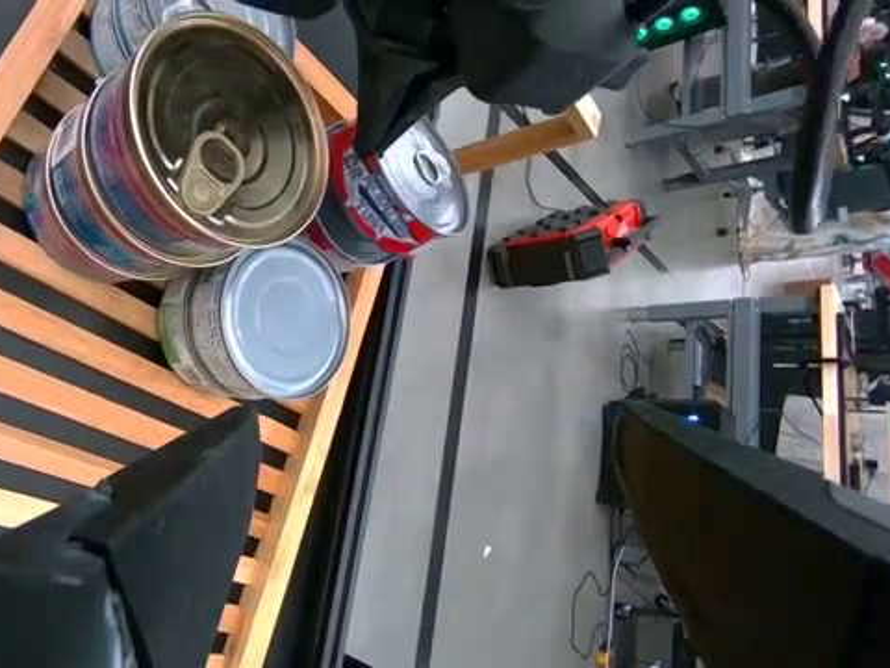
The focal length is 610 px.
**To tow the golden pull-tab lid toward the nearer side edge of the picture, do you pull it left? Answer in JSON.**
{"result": "yes"}

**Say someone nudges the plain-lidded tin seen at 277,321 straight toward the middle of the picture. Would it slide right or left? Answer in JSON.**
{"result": "right"}

